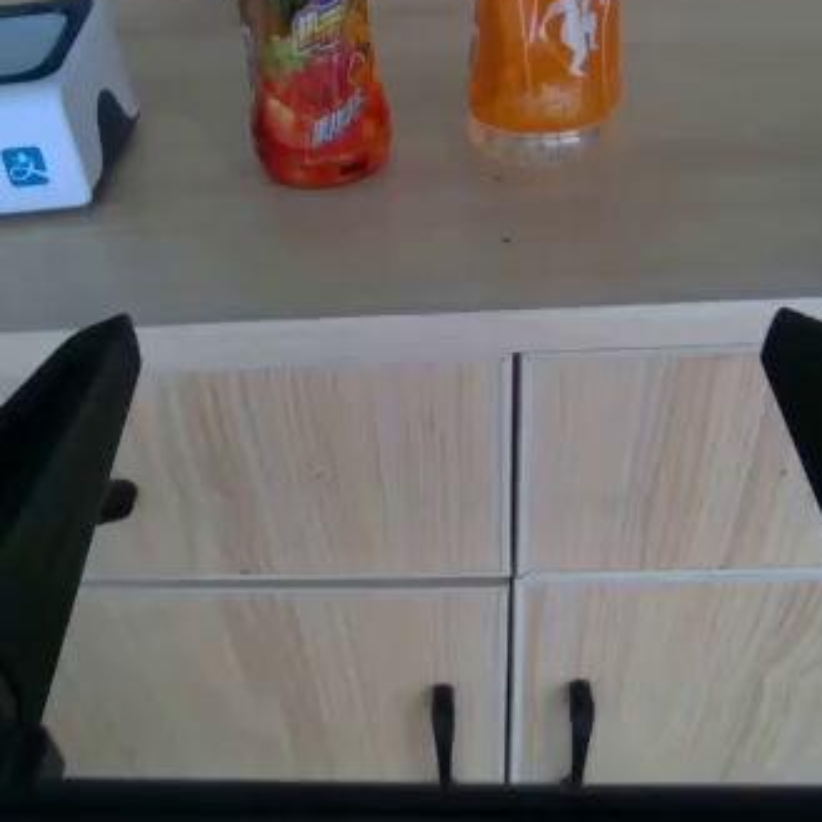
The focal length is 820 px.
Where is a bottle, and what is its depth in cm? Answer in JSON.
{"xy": [545, 46], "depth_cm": 32.9}
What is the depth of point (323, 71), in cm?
33.0
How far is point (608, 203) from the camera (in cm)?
33.3
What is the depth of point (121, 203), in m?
0.36
